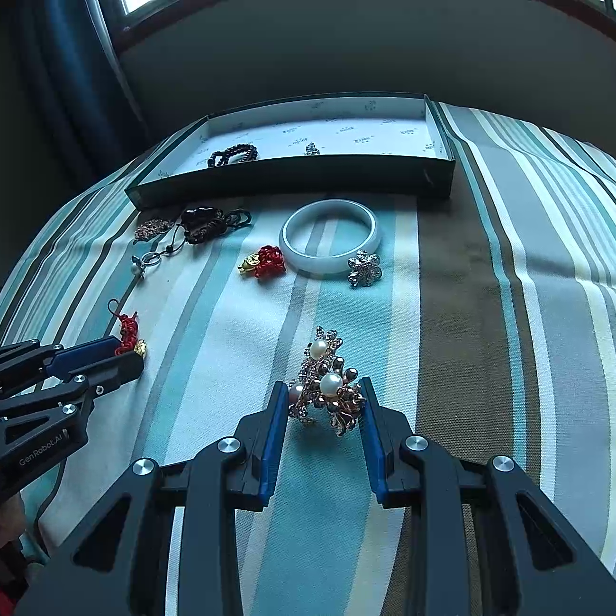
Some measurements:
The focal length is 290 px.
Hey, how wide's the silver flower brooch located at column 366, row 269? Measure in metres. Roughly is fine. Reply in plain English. To grasp the silver flower brooch located at column 366, row 269, the gripper must open about 0.02 m.
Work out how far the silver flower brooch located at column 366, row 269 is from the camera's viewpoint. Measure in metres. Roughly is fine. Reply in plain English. By my estimate, the silver flower brooch located at column 366, row 269 is 0.16 m from the camera.
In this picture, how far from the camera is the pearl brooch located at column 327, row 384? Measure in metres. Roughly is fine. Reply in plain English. The range from the camera to the pearl brooch located at column 327, row 384 is 0.11 m.
